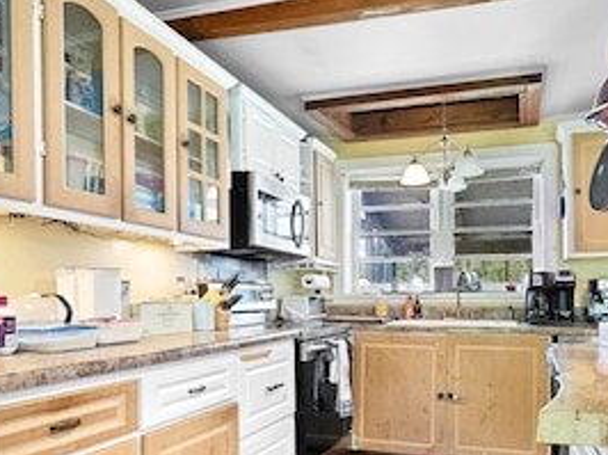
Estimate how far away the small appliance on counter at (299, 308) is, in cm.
347.5
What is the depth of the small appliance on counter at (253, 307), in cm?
283.2
